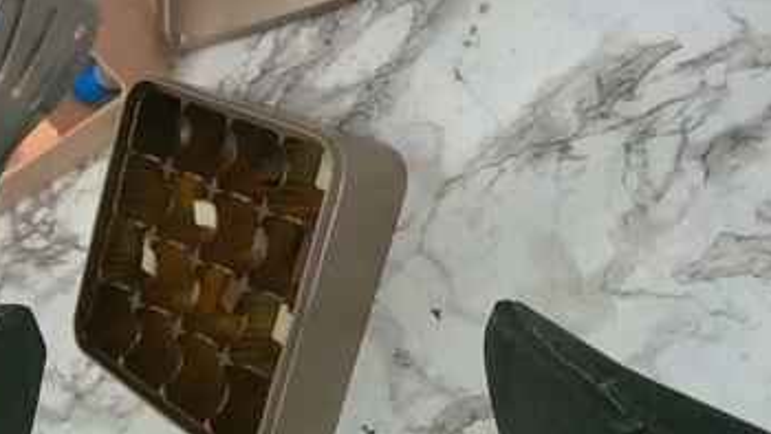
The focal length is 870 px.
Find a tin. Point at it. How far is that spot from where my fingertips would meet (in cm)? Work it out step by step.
Where the fingertips would meet: at (259, 327), depth ≈ 14.9 cm
Tin: at (353, 252), depth ≈ 44.7 cm
Forward = object depth - fingertip depth = 44.7 - 14.9 = 29.8 cm
Right of the fingertips ≈ 3.7 cm
Down from the fingertips ≈ 0.1 cm
Total distance = √(forward² + right² + down²) = √(29.8² + 3.7² + 0.1²) = 30.0 cm
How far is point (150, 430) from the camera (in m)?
0.597
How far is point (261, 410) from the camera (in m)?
0.471
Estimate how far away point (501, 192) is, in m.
0.425
